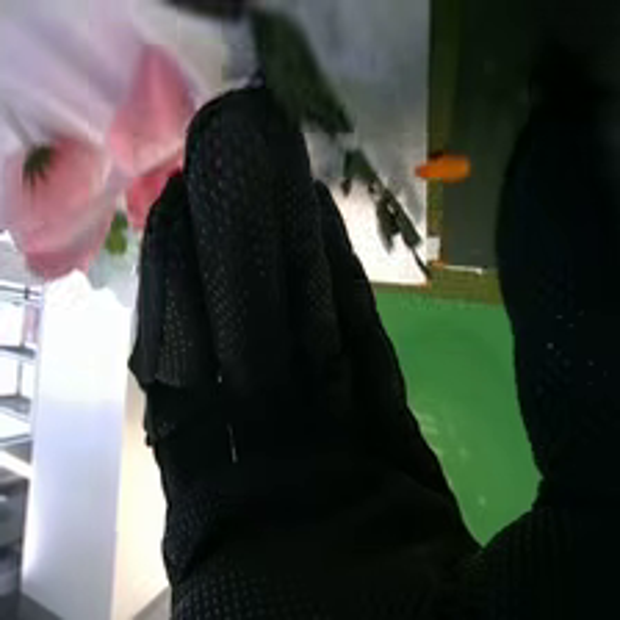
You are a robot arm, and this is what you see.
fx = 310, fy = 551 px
Input: What depth would a depth sensor at the camera report for point (123,549)?
A) 2.80 metres
B) 1.31 metres
C) 0.61 metres
Output: A) 2.80 metres
Input: i need the depth for point (45,563)
A) 5.06 metres
B) 2.85 metres
Output: B) 2.85 metres
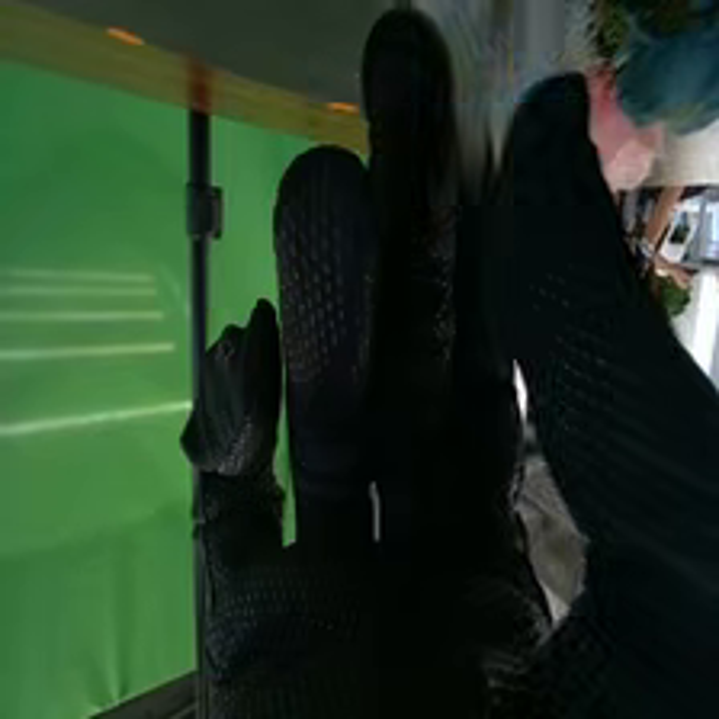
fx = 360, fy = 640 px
Input: What depth would a depth sensor at the camera report for point (239,81)?
A) 0.26 metres
B) 0.79 metres
C) 0.15 metres
D) 0.45 metres
Output: A) 0.26 metres
Input: i need the depth for point (197,139)
A) 0.18 metres
B) 0.70 metres
C) 0.36 metres
Output: C) 0.36 metres
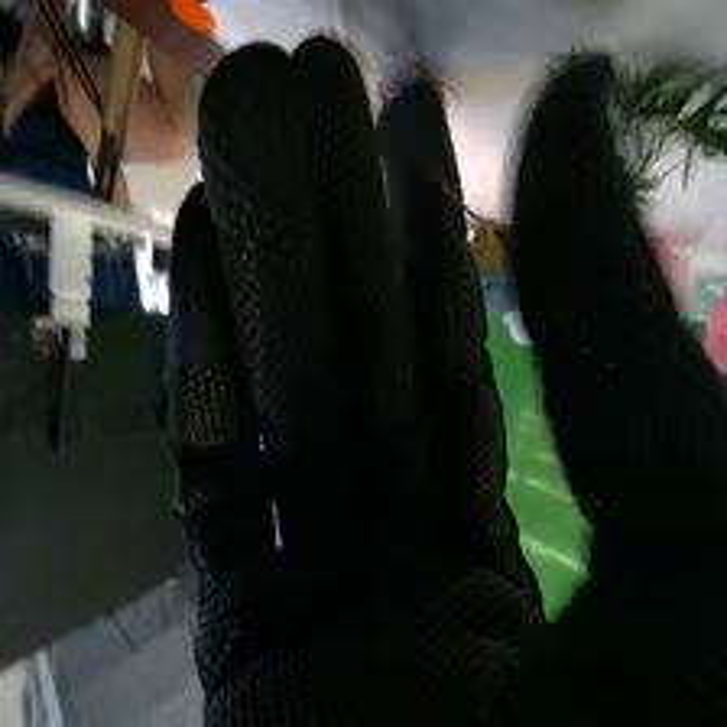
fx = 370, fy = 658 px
Input: What depth would a depth sensor at the camera report for point (530,475)?
A) 1.21 metres
B) 0.60 metres
C) 0.30 metres
Output: A) 1.21 metres
Input: i need the depth for point (79,378)
A) 0.67 metres
B) 0.36 metres
C) 0.19 metres
Output: A) 0.67 metres
